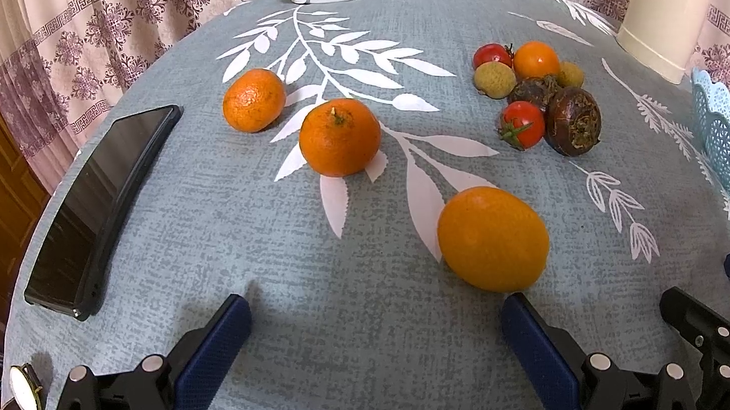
Is the smooth orange at (x=492, y=239) on the right-hand or left-hand side of the small orange at (x=341, y=135) in this picture?
right
Looking at the picture, is the small orange at (x=341, y=135) down or up from the smooth orange at (x=492, y=239)? Just say which.
up
Looking at the gripper camera image, is the small orange at (x=341, y=135) wider than 50 millimetres? Answer yes or no.
no
